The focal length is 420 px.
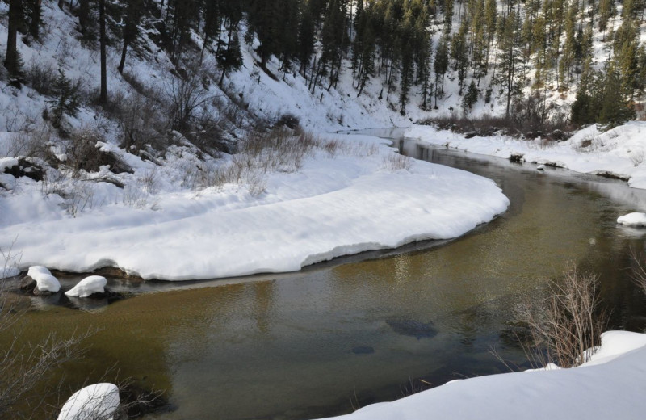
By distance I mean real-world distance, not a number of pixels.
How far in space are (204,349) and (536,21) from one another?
82484 millimetres

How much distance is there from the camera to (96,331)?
608cm

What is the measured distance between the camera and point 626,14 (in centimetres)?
6844

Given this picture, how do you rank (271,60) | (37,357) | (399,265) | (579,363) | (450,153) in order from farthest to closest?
1. (271,60)
2. (450,153)
3. (399,265)
4. (37,357)
5. (579,363)

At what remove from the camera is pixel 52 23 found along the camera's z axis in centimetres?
2331

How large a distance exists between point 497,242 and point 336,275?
4.56m

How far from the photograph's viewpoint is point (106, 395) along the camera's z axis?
11.8ft

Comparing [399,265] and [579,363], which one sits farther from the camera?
[399,265]

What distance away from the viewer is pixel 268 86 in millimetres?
39031

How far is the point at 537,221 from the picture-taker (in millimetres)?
12344

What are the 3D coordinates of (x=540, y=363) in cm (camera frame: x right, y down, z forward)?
(280, 198, 546)

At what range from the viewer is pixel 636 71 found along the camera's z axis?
49906 millimetres

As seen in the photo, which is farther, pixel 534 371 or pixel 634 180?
pixel 634 180

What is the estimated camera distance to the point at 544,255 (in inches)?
374

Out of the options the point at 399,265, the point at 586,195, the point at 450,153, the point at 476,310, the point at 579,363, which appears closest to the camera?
the point at 579,363

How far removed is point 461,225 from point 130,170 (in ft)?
31.9

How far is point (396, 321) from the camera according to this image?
6.56 metres

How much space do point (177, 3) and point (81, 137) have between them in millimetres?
23077

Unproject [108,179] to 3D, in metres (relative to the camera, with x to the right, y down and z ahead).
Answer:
(-5.64, -0.80, 11.16)

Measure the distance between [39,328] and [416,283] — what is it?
20.3 feet

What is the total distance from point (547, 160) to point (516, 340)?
2212 centimetres

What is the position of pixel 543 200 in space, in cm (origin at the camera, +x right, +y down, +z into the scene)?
(785, -33, 1510)

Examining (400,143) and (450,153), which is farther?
(400,143)
